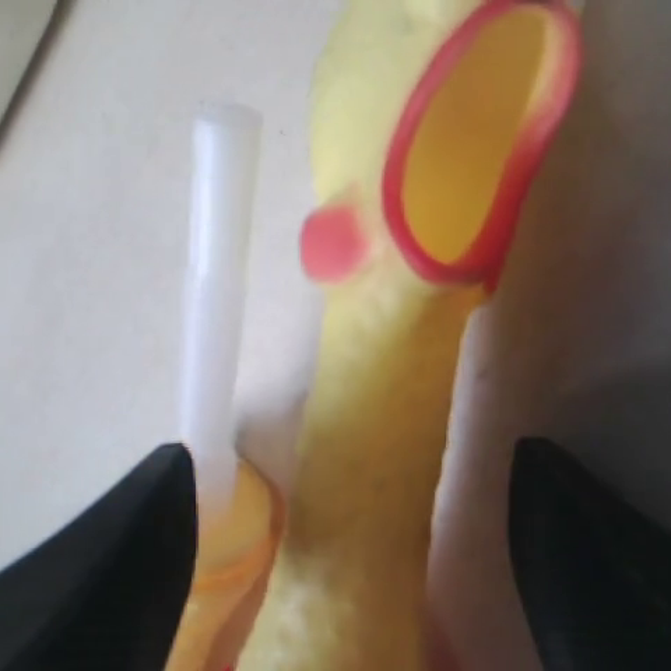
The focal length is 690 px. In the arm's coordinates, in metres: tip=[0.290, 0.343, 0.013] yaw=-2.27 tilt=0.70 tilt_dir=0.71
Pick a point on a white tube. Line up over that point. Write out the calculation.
White tube: at (229, 129)
Spot straight below the gripper: (351, 489)
Error right in the picture ≈ -0.066 m
Error up in the picture ≈ 0.060 m
Picture right, in the arm's axes = (cos(yaw), sin(yaw)) = (cos(-2.27), sin(-2.27)) = (-0.644, -0.765)
Picture up, in the arm's axes = (-sin(yaw), cos(yaw)) = (0.765, -0.644)
Move = error right × picture right + error up × picture up = -0.066 × (-0.644, -0.765) + 0.060 × (0.765, -0.644) = (0.088, 0.012) m
Goal = tip + move = (0.290, 0.343) + (0.088, 0.012) = (0.378, 0.355) m
Distance to move = √(0.088² + 0.012²) = 0.089 m
Lined up to begin with (within 0.02 m)? 0.089 ≥ 0.02, so no
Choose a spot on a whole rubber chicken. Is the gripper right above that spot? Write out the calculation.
Whole rubber chicken: at (443, 94)
Spot straight below the gripper: (351, 489)
Error right in the picture ≈ 0.023 m
Error up in the picture ≈ 0.065 m
Picture right, in the arm's axes = (cos(yaw), sin(yaw)) = (cos(-2.27), sin(-2.27)) = (-0.644, -0.765)
Picture up, in the arm's axes = (-sin(yaw), cos(yaw)) = (0.765, -0.644)
Move = error right × picture right + error up × picture up = 0.023 × (-0.644, -0.765) + 0.065 × (0.765, -0.644) = (0.035, -0.059) m
Goal = tip + move = (0.290, 0.343) + (0.035, -0.059) = (0.325, 0.284) m
Distance to move = √(0.035² + (-0.059)²) = 0.069 m
Lined up (within 0.02 m)? 0.069 ≥ 0.02, so no
